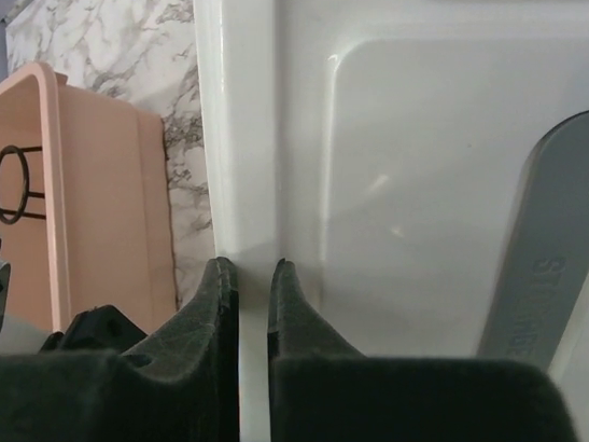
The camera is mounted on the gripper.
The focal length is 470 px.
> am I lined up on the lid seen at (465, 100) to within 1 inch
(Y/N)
N
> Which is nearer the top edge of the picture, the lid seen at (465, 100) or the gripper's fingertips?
the lid seen at (465, 100)
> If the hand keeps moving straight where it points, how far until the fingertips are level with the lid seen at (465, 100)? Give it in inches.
1.0 inches
